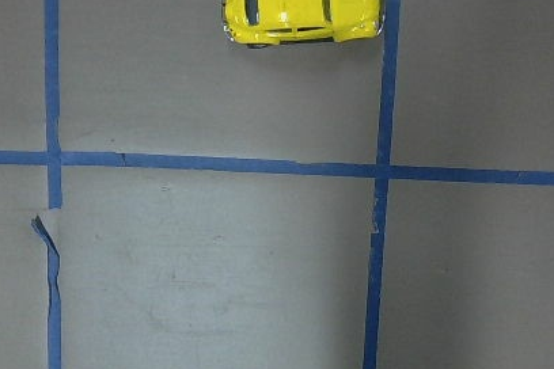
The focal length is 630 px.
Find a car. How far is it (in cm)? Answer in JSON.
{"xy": [337, 6], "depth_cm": 41.9}
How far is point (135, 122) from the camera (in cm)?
45.7
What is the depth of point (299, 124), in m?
0.46
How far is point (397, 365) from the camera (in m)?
0.49
